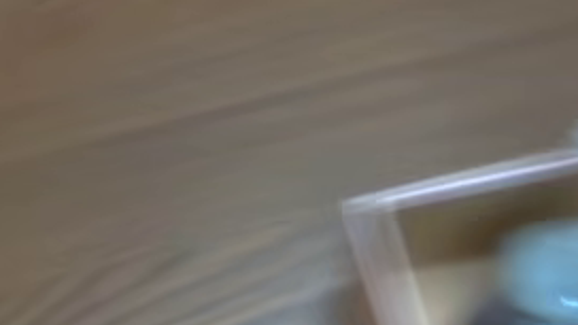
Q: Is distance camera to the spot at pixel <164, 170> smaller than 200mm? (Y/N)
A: N
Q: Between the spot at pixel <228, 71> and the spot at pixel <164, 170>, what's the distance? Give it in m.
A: 0.084m
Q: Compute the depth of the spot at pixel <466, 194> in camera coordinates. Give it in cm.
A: 30.7cm
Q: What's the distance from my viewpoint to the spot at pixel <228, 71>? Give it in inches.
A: 18.1in
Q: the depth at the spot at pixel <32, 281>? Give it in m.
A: 0.383m
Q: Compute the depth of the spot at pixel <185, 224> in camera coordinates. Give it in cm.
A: 40.4cm
